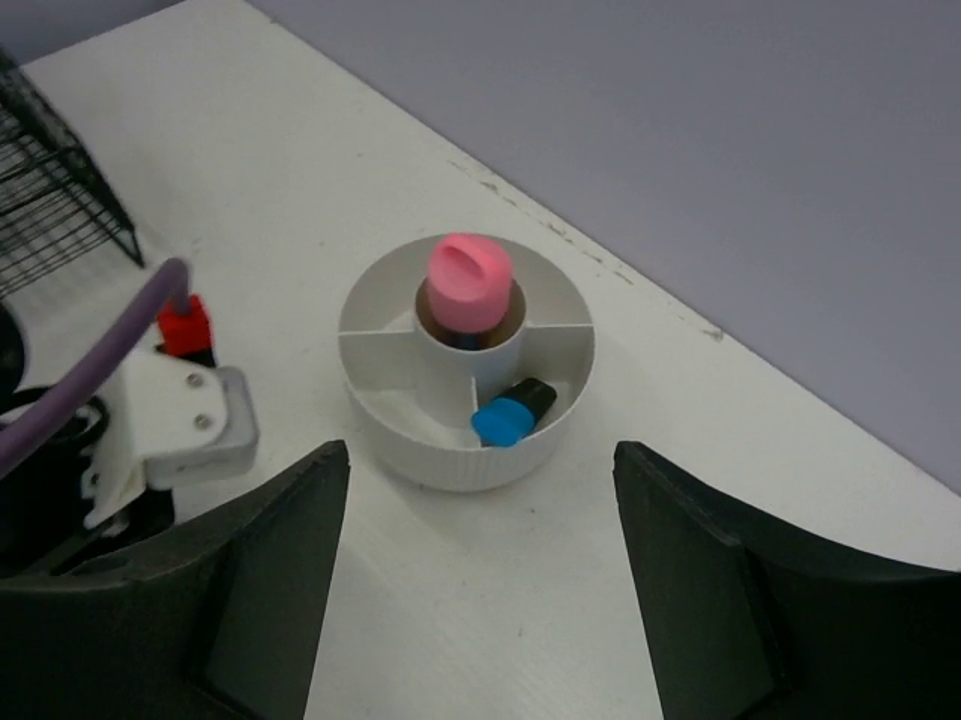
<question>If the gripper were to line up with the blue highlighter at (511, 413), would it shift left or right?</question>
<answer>Right</answer>
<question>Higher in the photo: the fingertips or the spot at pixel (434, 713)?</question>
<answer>The fingertips</answer>
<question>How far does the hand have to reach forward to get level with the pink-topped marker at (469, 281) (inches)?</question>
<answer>5.2 inches</answer>
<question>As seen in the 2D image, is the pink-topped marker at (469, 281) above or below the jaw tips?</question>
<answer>Above</answer>
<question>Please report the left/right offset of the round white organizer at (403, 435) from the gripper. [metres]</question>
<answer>Left by 0.040 metres</answer>
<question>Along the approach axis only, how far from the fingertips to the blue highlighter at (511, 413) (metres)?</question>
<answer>0.102 metres</answer>
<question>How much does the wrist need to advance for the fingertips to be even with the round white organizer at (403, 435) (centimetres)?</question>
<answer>9.1 centimetres</answer>
